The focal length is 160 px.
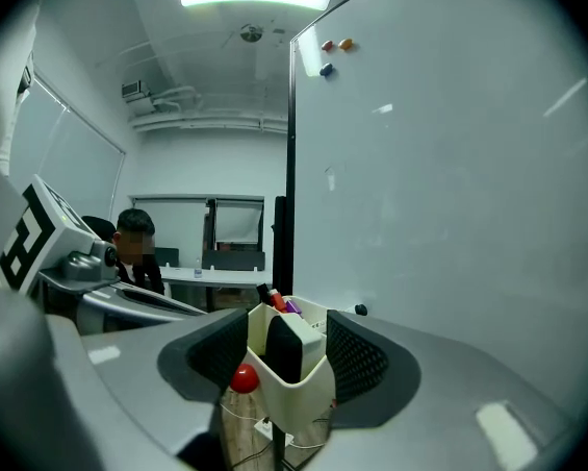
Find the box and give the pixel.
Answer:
(304,396)

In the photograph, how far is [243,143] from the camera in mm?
2055

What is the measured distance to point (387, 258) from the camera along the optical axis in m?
0.143

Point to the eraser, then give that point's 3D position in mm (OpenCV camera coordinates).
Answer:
(284, 349), at (-7, 93, 111)

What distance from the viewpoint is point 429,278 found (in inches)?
4.42

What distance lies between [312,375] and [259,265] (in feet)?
6.254

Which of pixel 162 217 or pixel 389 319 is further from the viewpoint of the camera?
pixel 162 217

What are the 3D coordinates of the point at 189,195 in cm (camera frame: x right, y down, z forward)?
(-145.5, -56.6, 192.3)

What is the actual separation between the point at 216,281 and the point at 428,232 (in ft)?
4.987

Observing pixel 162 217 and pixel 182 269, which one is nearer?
pixel 182 269

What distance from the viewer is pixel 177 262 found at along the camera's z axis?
5.746 feet

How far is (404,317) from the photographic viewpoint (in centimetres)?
12.2

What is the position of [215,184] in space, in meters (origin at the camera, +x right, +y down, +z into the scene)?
(-1.077, -0.703, 1.985)

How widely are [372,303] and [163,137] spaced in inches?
123.65

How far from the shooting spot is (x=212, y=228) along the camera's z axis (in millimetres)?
2123

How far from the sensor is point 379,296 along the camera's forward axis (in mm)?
144

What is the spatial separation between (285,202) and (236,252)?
1.784 meters

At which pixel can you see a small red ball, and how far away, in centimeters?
[244, 377], 11.3 centimeters

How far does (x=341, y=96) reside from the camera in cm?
19.1

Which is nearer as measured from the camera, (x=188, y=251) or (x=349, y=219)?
(x=349, y=219)
